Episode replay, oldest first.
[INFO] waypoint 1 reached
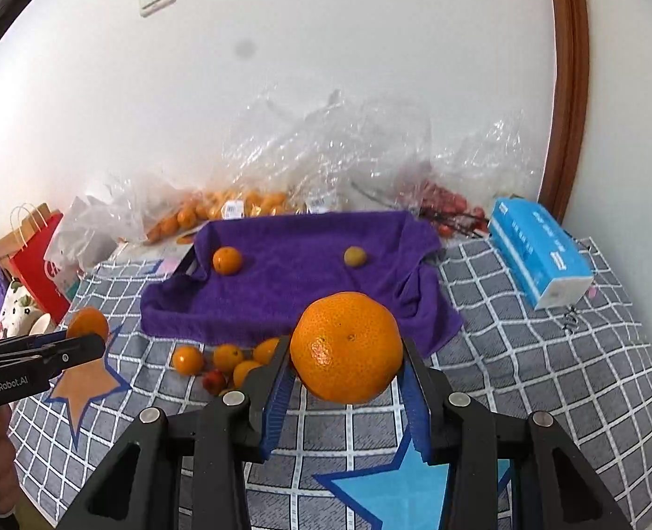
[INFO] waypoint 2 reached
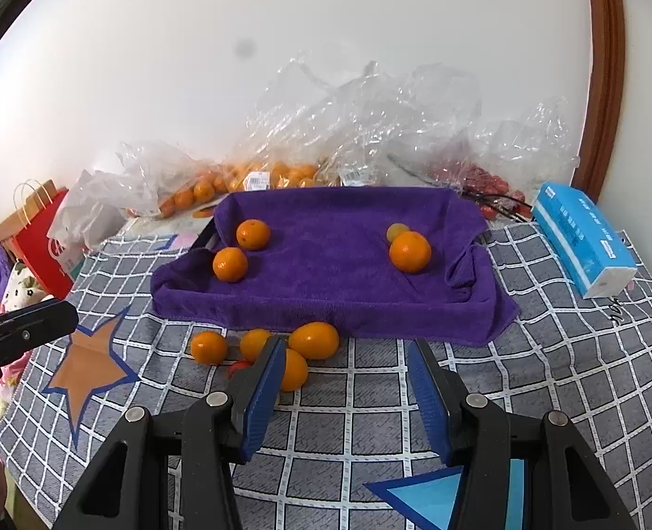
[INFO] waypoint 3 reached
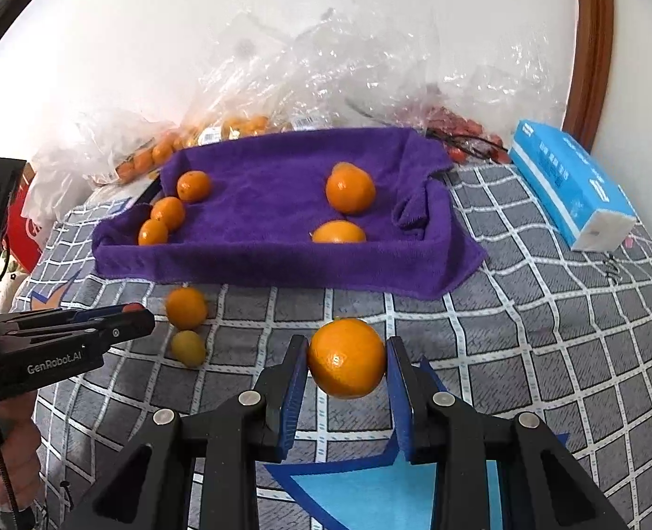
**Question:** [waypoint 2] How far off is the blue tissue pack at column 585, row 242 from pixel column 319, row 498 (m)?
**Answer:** ~0.348 m

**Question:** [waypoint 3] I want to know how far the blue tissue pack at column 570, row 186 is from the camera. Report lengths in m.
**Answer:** ~0.183 m

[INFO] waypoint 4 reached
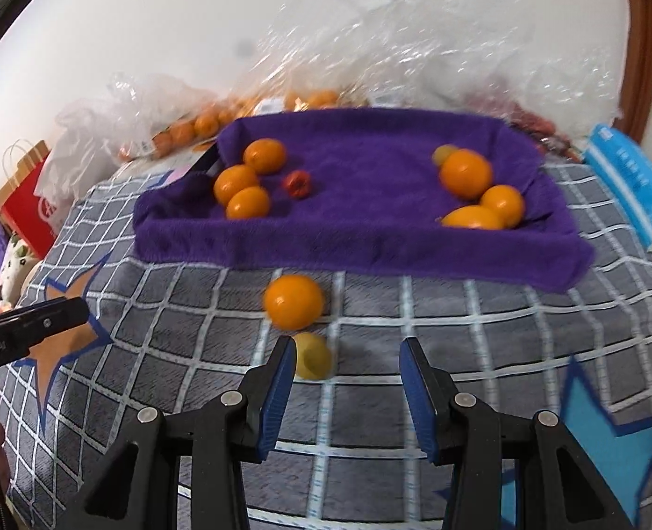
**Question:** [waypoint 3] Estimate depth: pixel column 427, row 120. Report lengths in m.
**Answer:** ~0.316 m

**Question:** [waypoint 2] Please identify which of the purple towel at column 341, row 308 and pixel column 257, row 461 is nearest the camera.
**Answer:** pixel column 257, row 461

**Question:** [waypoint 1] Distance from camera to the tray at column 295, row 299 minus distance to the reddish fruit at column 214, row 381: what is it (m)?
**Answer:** ~0.093 m

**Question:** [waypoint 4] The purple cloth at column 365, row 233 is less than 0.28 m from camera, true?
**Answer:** yes

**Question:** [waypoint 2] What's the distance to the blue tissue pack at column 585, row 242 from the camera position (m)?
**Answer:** ~0.219 m

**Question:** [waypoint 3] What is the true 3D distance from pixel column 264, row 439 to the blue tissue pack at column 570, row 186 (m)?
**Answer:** ~0.288 m

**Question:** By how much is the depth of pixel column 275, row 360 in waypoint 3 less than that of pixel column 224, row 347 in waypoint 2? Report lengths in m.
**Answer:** 0.067 m

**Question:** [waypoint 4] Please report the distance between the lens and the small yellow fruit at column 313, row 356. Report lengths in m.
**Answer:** ~0.139 m

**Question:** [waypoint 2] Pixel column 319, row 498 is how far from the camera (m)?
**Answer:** ~0.146 m

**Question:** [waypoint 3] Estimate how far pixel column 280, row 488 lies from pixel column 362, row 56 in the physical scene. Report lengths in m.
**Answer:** ~0.396 m

